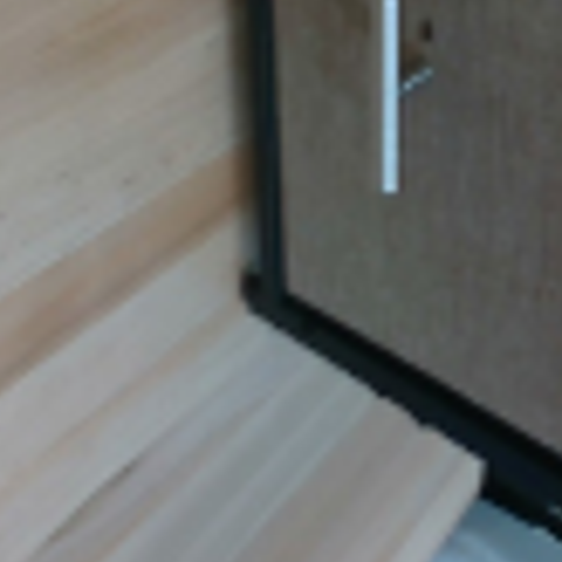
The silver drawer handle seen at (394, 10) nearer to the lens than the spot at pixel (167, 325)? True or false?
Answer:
True
